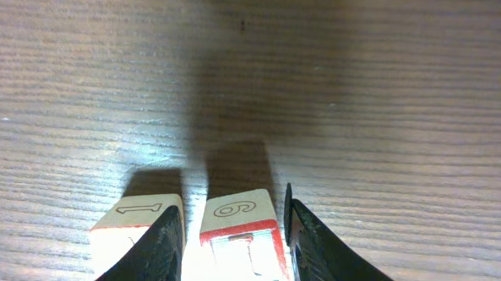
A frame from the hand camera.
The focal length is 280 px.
In the photo, the block at column 126, row 221 is found to the left of the gripper.
